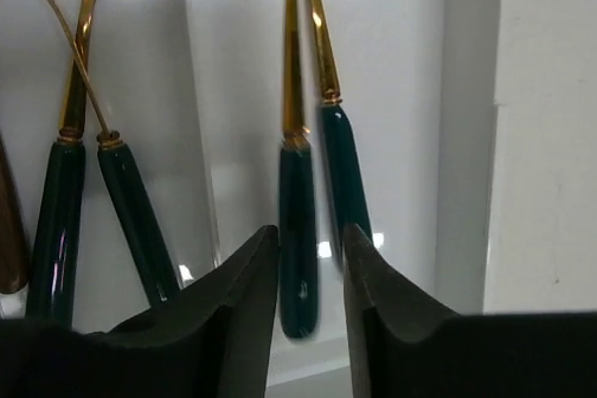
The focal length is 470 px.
Q1. From the camera's view, which way, left or right, would the gripper need to slide to meet the teal handle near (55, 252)?
A1. left

Q2. If the teal handle slid sideways at a constant speed, which way, left or right, would get it out of the photo later?
A2. right

